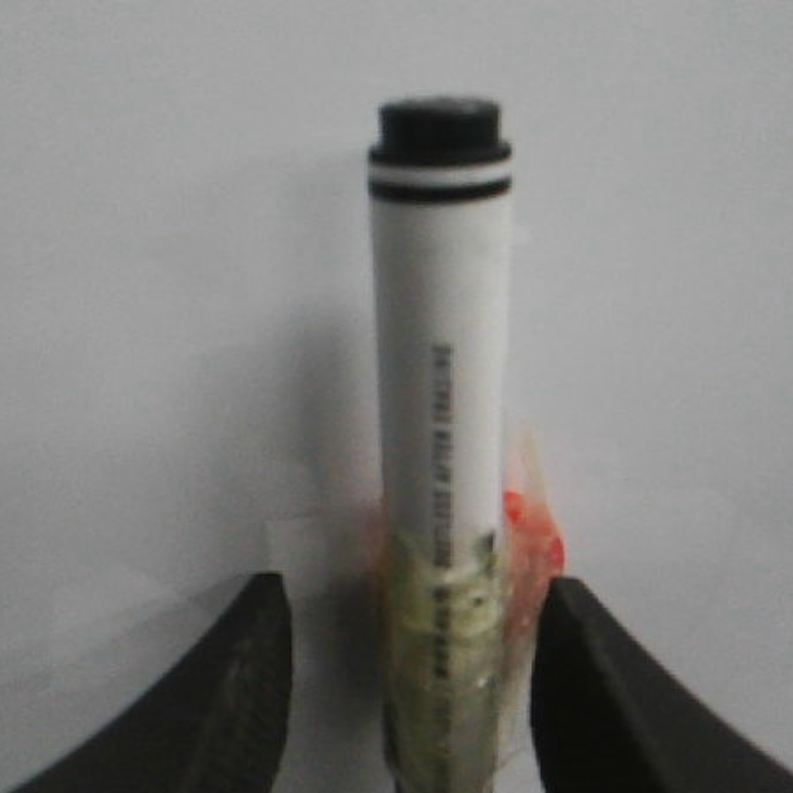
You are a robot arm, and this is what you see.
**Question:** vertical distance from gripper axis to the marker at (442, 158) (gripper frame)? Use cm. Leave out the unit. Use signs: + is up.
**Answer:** 6.2

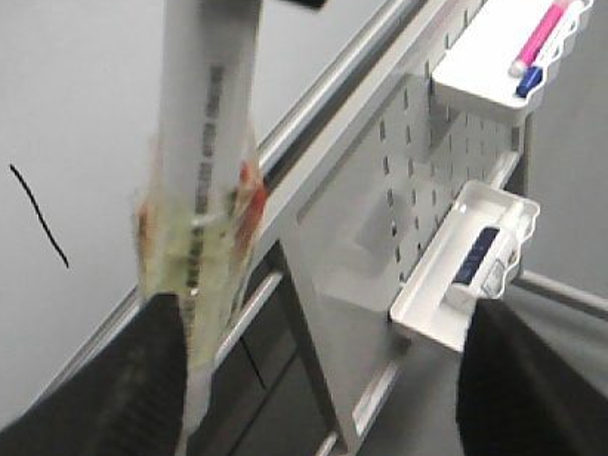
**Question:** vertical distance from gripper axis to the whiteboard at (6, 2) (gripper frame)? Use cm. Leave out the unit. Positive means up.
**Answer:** 2.8

